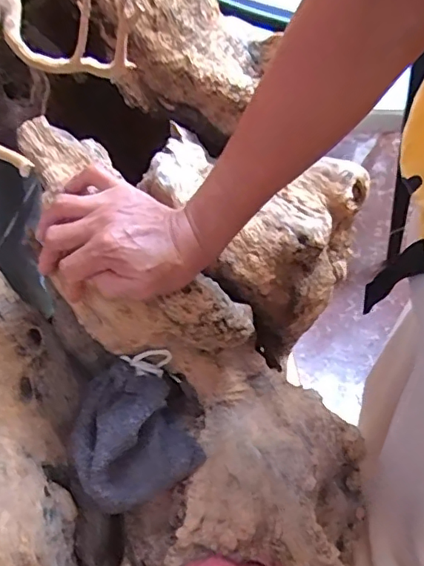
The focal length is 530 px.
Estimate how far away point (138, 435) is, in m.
0.436
